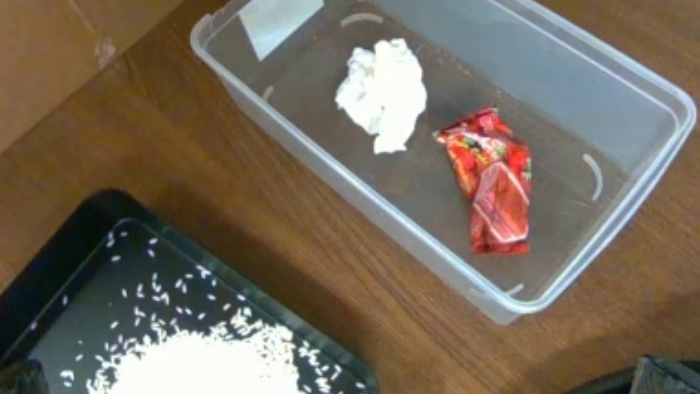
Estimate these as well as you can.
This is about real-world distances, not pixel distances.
range the spot at (675, 248) to the spot at (537, 266): 10.1 cm
depth at the spot at (209, 229): 47.9 cm
true distance the spot at (323, 349) to the spot at (209, 229): 13.7 cm
depth at the spot at (185, 389): 42.3 cm
depth reading for the spot at (537, 266): 43.7 cm
